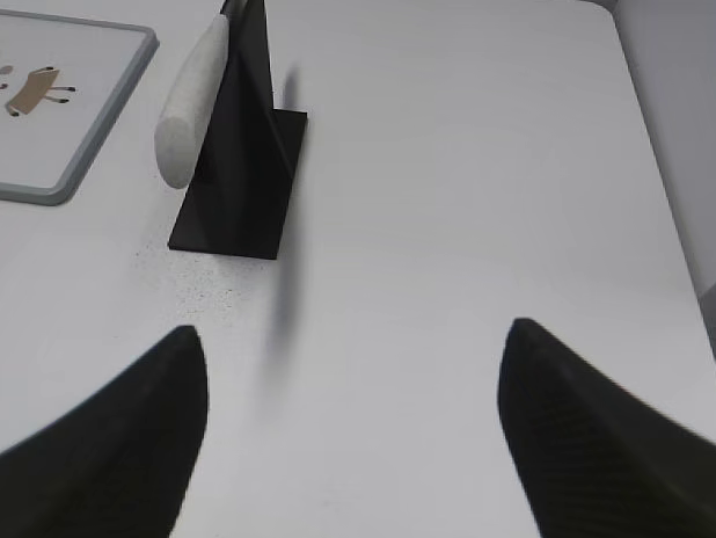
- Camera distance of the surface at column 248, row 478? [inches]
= 12.9
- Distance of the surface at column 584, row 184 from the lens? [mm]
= 466
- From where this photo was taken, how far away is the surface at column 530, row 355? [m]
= 0.105
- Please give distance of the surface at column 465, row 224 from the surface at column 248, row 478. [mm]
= 237
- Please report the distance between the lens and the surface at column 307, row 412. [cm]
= 35.0
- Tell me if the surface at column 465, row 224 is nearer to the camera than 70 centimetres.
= Yes
